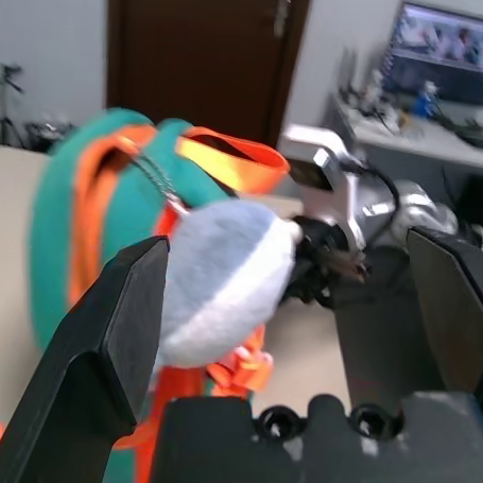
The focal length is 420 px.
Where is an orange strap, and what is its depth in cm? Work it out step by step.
Pixel: (255, 175)
Endpoints: (177, 147), (282, 177)
Size in the image = sqrt((282 - 177)**2 + (177 - 147)**2) = 109 px
True size ~ 7.2 cm
Depth = focal length * true size / size in the image = 420 * 7.2 / 109 = 27.7 cm
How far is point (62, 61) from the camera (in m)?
2.489
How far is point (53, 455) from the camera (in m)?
0.064
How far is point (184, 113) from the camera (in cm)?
260.2
